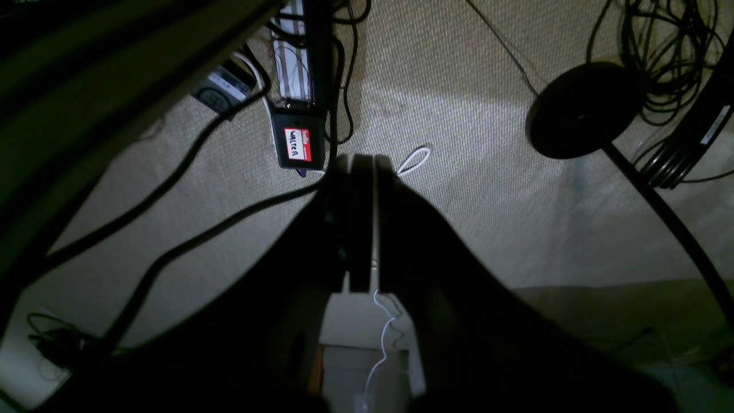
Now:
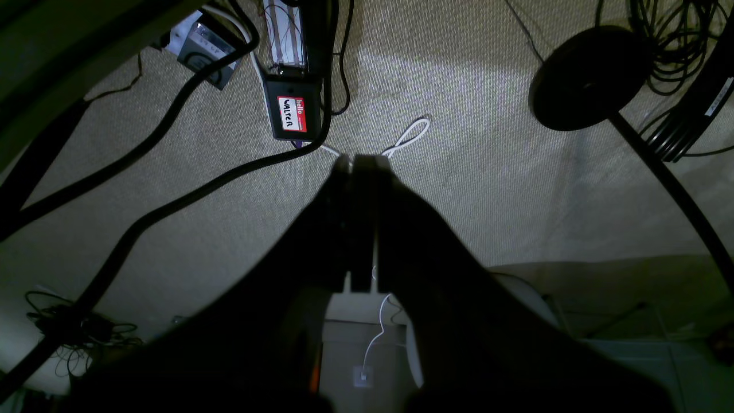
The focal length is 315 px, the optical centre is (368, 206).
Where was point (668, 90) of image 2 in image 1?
[662, 121]
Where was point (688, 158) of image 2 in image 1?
[685, 184]
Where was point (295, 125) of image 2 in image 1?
[300, 154]
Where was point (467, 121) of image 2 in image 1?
[467, 150]
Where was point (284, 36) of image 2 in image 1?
[292, 73]
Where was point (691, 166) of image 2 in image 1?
[689, 192]
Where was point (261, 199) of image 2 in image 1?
[266, 224]
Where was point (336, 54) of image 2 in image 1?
[341, 87]
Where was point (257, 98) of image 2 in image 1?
[264, 128]
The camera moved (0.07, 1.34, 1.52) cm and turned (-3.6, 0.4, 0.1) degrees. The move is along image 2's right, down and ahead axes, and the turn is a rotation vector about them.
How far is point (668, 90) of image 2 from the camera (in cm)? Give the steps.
Same point in image 1: (662, 121)
Lens distortion: small
Without the rotation = (662, 121) rotated by (3.6, -0.4, -0.1) degrees = (663, 99)
Disparity in y = 99 - 90 = 9 px, too small to triangulate
Depth ≈ 63.7 cm
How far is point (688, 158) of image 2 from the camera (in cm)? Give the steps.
Same point in image 1: (685, 184)
Lens distortion: small
Without the rotation = (685, 184) rotated by (3.6, -0.4, -0.1) degrees = (683, 164)
Disparity in y = 164 - 158 = 6 px, too small to triangulate
Depth ≈ 76.9 cm
